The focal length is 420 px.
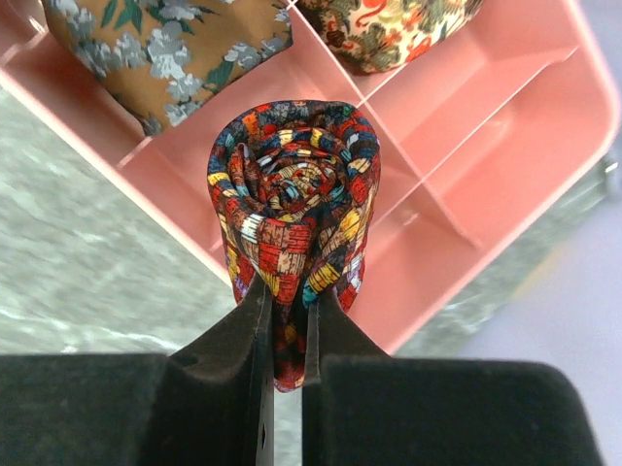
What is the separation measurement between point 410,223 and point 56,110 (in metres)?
0.241

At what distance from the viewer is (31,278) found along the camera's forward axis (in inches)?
10.72

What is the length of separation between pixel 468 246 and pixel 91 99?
0.235m

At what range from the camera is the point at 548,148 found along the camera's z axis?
0.905 feet

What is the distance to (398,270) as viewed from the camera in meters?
0.301

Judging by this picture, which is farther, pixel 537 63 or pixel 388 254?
pixel 388 254

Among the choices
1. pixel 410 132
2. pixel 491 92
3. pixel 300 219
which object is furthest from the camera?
pixel 410 132

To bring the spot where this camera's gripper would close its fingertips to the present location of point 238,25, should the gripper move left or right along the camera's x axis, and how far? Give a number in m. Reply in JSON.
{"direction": "left", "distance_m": 0.027}

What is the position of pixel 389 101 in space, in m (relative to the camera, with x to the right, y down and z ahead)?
(0.055, -0.093, 0.296)

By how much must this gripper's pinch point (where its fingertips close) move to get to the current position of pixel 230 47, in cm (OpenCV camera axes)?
(-2.9, -9.6, 2.7)

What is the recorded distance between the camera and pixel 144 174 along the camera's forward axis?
0.214 meters

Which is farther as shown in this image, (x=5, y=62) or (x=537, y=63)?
(x=537, y=63)

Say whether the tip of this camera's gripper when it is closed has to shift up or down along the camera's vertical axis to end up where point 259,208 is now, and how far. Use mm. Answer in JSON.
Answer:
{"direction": "up", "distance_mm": 25}

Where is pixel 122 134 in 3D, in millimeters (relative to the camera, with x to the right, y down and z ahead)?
(-100, -53, 225)

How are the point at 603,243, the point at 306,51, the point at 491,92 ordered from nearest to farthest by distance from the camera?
the point at 306,51 → the point at 491,92 → the point at 603,243

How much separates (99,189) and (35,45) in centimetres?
10.4

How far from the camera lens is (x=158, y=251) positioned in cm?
28.8

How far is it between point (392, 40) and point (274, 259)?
16.0 centimetres

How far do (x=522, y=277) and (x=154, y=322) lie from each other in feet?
1.026

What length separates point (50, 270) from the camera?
274 mm

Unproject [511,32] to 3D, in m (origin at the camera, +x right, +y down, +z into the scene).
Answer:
(0.125, -0.124, 0.258)

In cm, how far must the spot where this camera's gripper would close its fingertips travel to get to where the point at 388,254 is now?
18.4

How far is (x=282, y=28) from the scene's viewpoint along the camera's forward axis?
19.2cm

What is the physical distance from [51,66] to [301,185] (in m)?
0.147

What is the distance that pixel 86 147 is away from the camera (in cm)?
18.2

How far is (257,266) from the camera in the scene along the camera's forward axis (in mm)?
117

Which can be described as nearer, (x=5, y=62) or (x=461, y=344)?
(x=5, y=62)
